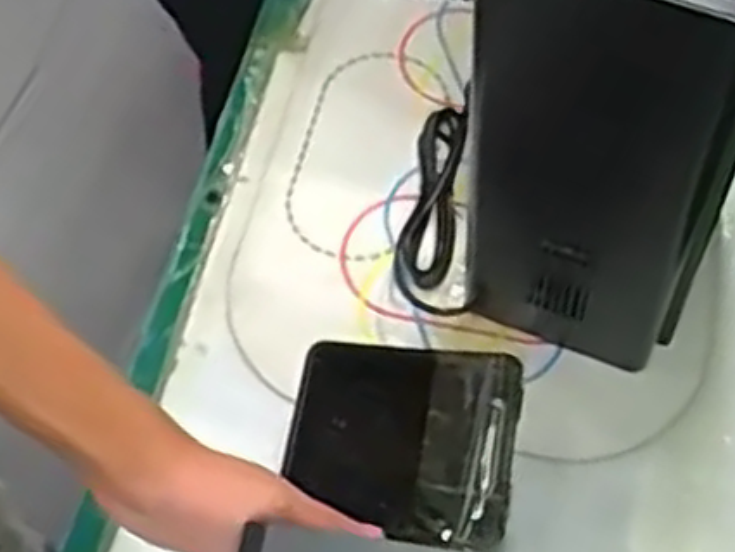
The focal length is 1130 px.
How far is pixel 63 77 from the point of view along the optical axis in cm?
205.8

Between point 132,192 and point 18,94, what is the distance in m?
0.287

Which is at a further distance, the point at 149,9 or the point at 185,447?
the point at 149,9

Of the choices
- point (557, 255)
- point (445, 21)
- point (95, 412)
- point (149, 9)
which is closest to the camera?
point (95, 412)

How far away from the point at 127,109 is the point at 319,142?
48.69 inches

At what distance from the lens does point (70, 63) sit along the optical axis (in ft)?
6.727

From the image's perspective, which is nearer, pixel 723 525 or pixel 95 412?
pixel 95 412

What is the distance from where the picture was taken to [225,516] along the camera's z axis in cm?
53.7

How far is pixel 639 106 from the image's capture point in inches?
20.54

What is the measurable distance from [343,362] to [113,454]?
0.742 ft

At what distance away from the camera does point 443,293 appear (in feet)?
2.559

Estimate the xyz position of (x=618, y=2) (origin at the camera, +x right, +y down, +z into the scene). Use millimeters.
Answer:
(108, -118, 474)

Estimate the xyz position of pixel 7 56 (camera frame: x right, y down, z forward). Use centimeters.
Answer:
(-65.5, -40.2, 208.5)

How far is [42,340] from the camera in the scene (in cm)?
49.5

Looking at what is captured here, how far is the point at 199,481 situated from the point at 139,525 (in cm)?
4.4

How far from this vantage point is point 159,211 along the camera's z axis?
6.770 ft

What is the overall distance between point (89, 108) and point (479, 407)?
1536mm

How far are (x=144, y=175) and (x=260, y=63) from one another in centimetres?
118.9

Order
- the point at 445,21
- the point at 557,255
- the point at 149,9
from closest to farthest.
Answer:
the point at 557,255 → the point at 445,21 → the point at 149,9

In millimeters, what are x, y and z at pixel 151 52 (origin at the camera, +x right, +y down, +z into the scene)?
(-379, -393, 1991)

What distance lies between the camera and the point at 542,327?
751mm

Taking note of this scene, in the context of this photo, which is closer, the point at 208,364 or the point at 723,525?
the point at 723,525

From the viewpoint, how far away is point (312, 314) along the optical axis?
80.0 cm
